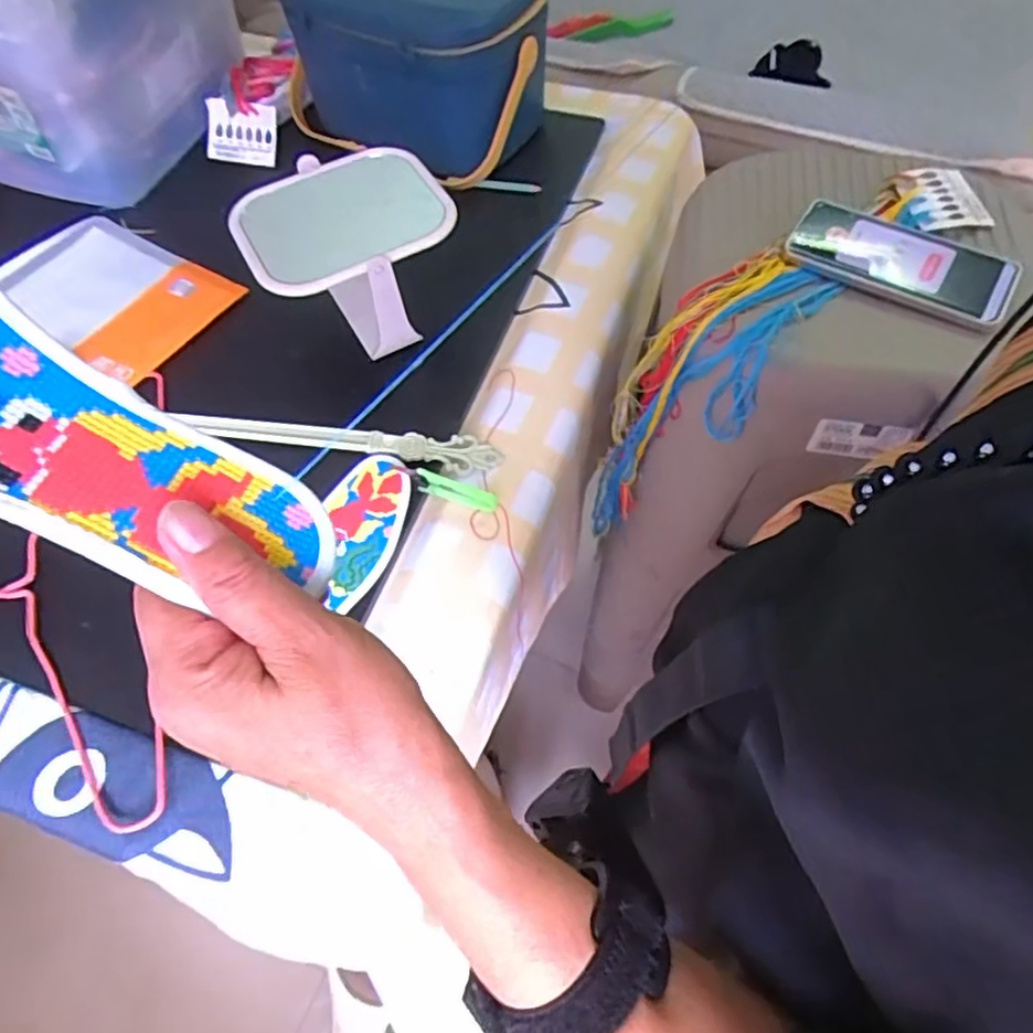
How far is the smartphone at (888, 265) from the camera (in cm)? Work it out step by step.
Edge pixels: (792, 230), (1011, 301)
Real span parallel to the image plane ≈ 18.5 cm
Apparent span = √((1011 − 792)² + (301 − 230)²) = 230 px
Focal length ≈ 680 px
Depth = focal length × real span ÷ apparent span = 680 × 18.5 ÷ 230 = 54.7 cm
